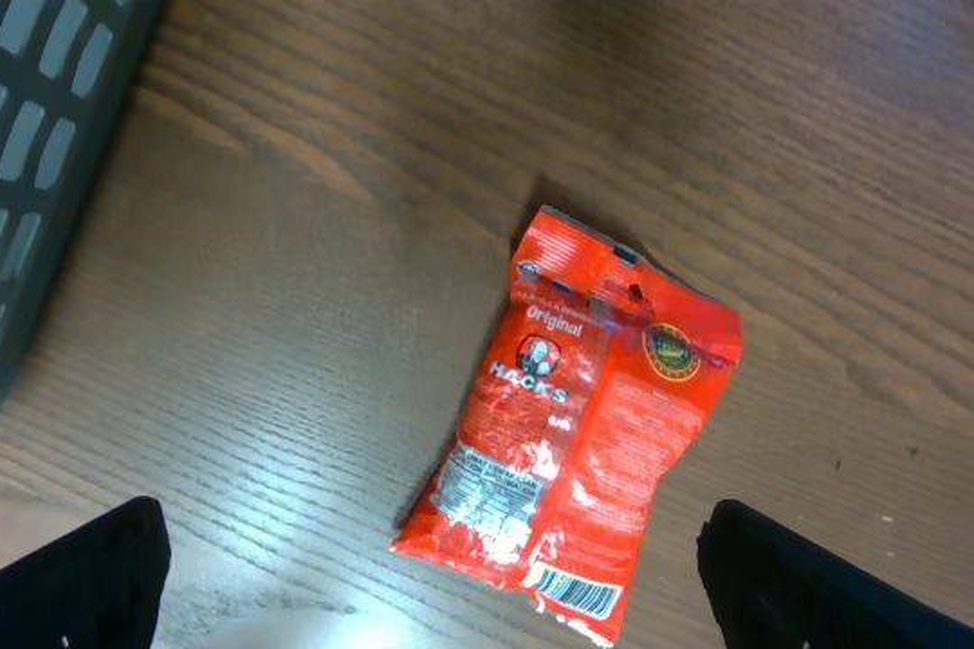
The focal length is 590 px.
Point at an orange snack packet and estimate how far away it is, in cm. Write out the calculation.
Location: (615, 348)
Edges: (503, 588), (646, 261)
Size in the image = √((646 − 503)² + (588 − 261)²) = 357 px
Real size ≈ 15.7 cm
Depth = focal length × real size ÷ size in the image = 590 × 15.7 ÷ 357 = 25.9 cm
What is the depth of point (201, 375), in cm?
27.1
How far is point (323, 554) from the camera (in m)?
0.277
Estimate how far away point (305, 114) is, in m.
0.266
